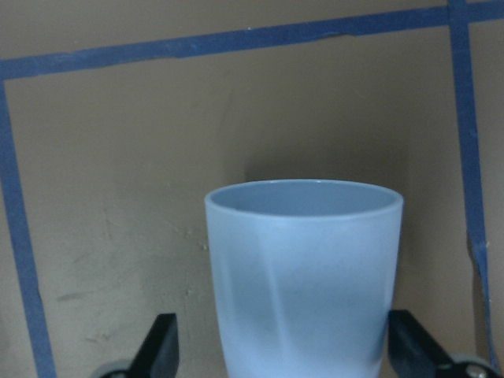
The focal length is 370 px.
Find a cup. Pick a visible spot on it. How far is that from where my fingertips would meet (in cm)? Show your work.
Where the fingertips would meet: pixel (280, 320), depth: about 16.0 cm
Cup: pixel (303, 250), depth: about 12.5 cm
Forward = object depth - fingertip depth = 12.5 - 16.0 = -3.5 cm
Right of the fingertips: about 0.5 cm
Down from the fingertips: about -3.7 cm
Straight-line distance = sqrt(forward^2 + right^2 + down^2) = sqrt((-3.5)^2 + 0.5^2 + (-3.7)^2) = 5.1 cm
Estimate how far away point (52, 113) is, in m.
0.185
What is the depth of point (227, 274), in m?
0.143
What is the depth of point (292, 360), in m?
0.136
